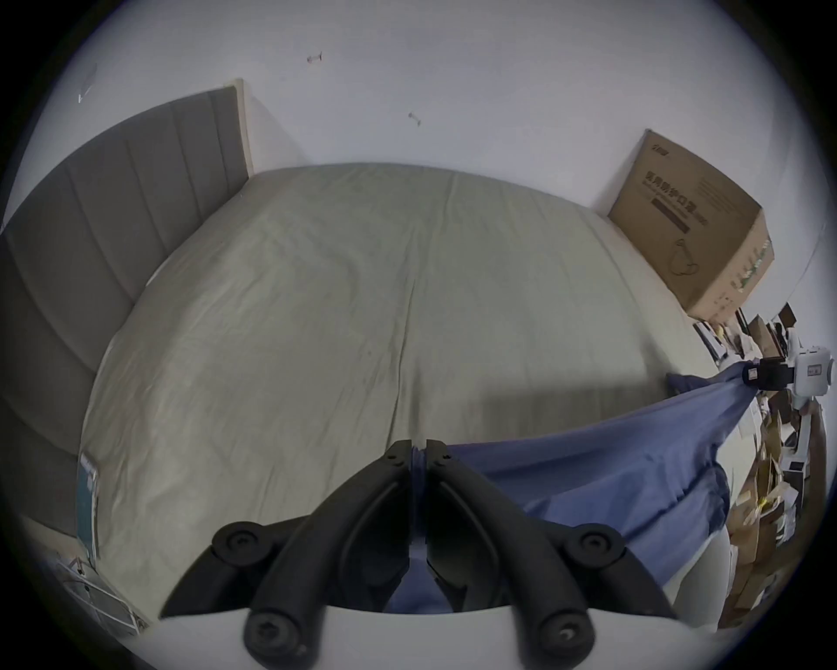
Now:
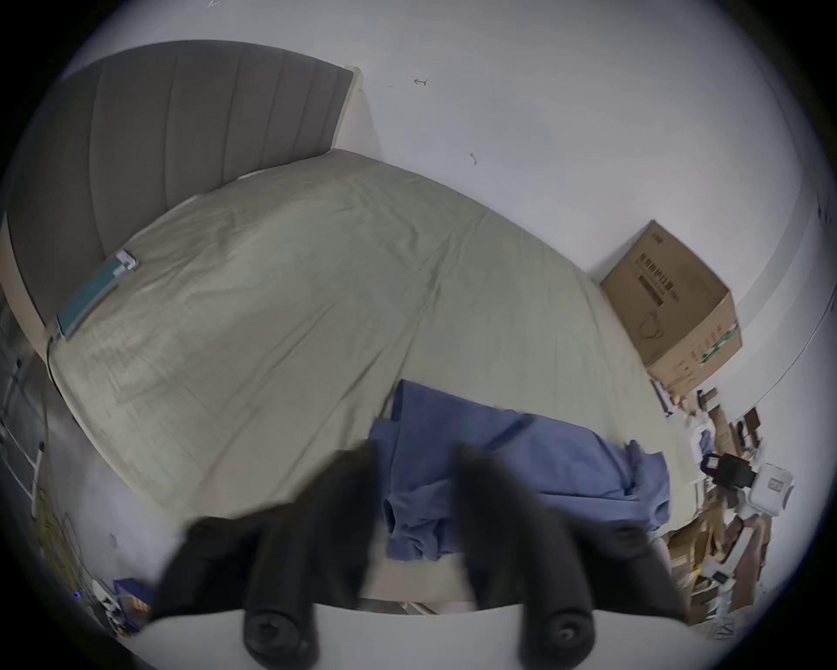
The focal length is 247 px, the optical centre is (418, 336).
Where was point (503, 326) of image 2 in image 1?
[513, 392]
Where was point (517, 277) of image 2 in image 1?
[517, 272]
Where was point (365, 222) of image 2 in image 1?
[280, 293]
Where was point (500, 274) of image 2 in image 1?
[492, 281]
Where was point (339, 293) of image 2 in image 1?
[266, 462]
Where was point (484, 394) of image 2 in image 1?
hidden
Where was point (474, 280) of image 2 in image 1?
[456, 320]
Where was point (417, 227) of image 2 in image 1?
[356, 259]
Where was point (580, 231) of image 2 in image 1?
[570, 163]
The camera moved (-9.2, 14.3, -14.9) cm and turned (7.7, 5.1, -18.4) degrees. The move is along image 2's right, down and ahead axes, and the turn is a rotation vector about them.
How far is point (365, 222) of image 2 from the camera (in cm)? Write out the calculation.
Same point in image 1: (280, 293)
Lens distortion: too large to triangulate
Estimated depth ≈ 45.0 cm
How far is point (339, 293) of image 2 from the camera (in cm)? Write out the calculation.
Same point in image 1: (266, 462)
Lens distortion: too large to triangulate
Estimated depth ≈ 30.6 cm
